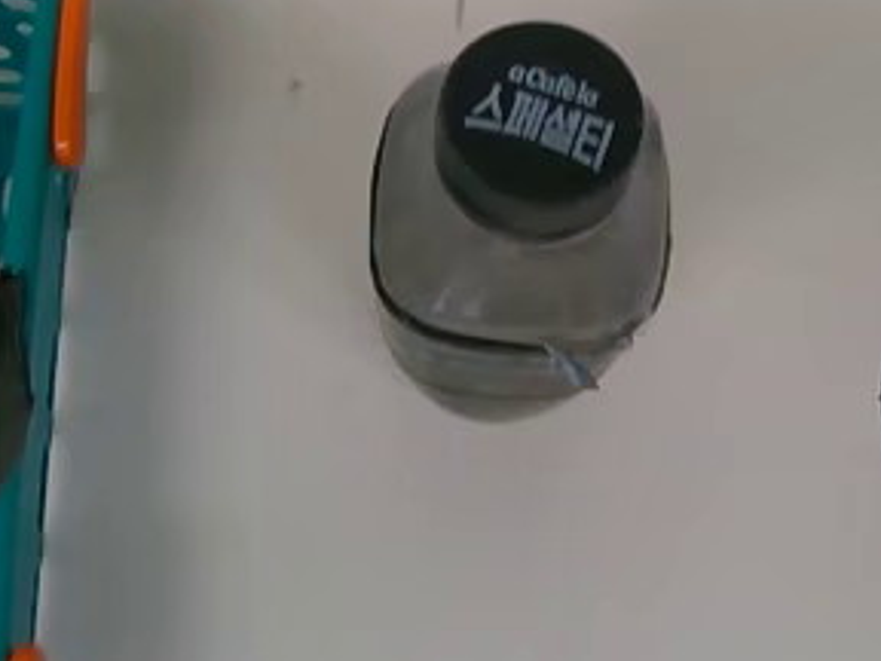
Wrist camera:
For a 93 millimeters opening, is the bottle cap seen at [542, 111] narrow enough? (yes/no) Answer: yes
What distance is the bottle cap seen at [542, 111] from the camera at? Answer: 222 millimeters
